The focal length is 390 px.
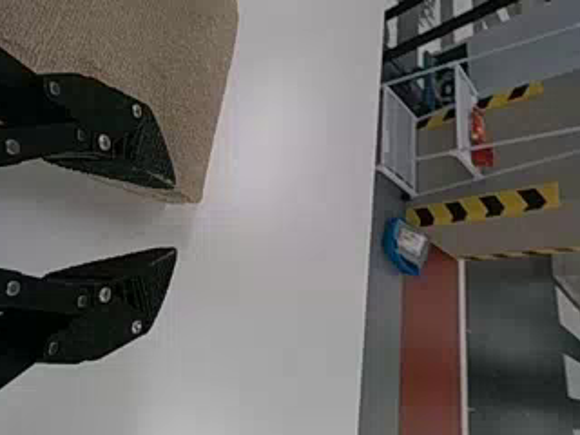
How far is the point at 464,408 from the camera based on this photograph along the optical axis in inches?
99.21

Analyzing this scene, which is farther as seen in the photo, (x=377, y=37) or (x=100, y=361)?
(x=377, y=37)

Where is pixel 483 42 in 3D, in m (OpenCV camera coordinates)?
(1.214, -1.101, 2.394)

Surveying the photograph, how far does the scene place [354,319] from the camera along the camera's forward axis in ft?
1.452

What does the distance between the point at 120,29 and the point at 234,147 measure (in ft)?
0.439

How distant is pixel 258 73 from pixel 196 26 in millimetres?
119

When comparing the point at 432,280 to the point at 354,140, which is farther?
the point at 432,280

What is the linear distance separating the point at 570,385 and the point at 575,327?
1.405 metres

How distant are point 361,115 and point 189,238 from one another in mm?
322

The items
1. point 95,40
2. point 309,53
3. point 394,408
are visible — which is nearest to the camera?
point 95,40

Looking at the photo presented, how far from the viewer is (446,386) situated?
238.7 cm

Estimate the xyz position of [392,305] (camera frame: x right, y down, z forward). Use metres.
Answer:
(0.547, 0.468, 2.073)

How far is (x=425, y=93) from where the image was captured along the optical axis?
258.2 centimetres

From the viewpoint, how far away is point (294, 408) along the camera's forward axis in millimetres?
356

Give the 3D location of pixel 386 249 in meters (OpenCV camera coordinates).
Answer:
(0.519, 0.169, 2.083)

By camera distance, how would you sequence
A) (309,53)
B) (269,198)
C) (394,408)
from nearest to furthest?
(269,198)
(309,53)
(394,408)

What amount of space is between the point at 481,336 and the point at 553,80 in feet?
6.230

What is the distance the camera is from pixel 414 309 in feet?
7.379

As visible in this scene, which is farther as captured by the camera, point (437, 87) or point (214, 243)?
point (437, 87)

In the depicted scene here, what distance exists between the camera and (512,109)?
212.2 centimetres

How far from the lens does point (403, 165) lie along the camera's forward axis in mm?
2258

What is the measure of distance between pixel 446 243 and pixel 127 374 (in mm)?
2585

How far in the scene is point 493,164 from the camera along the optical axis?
2062 mm
